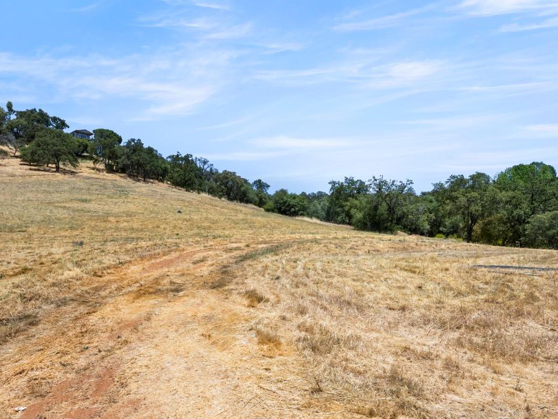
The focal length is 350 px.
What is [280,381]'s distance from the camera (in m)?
6.74

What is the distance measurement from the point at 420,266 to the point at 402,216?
160ft

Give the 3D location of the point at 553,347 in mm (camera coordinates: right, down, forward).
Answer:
(6982, 3553, 8576)

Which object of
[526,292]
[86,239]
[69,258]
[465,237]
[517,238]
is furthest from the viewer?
[465,237]

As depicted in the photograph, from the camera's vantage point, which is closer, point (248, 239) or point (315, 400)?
point (315, 400)

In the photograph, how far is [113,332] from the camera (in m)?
9.18

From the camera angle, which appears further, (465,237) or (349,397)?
(465,237)

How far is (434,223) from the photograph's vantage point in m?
73.4

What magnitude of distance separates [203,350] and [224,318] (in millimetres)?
2071

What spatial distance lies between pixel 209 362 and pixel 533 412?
6248 millimetres

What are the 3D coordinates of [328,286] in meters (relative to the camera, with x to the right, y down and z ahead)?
(1.91, 3.05, 13.40)

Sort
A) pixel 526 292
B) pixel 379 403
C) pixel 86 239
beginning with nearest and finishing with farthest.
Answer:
pixel 379 403 → pixel 526 292 → pixel 86 239

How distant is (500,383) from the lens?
6.86 meters

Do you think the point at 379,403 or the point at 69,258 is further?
the point at 69,258

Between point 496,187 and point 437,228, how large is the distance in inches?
711

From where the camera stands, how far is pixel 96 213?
4281cm

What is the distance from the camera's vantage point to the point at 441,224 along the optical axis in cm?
7184

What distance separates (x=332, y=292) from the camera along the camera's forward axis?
497 inches

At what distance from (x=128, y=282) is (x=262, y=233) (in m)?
22.4

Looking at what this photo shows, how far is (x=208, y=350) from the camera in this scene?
804 centimetres

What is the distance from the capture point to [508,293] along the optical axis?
40.6ft

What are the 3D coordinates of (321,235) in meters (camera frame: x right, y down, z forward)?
(4.28, 2.79, 35.17)

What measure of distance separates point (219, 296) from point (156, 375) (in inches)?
210
